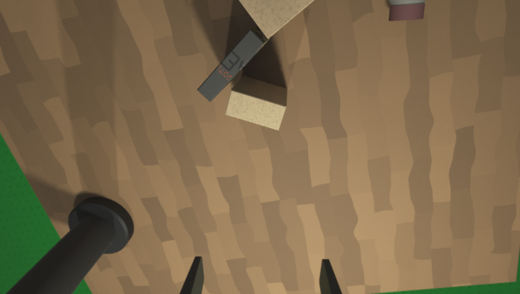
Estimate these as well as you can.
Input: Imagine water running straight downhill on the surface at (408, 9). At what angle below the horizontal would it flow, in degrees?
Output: 14°
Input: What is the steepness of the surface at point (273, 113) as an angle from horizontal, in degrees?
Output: 0°
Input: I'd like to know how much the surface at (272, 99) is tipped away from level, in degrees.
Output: 89°
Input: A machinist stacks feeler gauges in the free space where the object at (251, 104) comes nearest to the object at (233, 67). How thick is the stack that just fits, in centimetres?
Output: 0.6 cm
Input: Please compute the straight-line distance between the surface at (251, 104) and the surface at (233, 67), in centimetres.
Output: 4.8 cm
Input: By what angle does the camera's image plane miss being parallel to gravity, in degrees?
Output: 67°
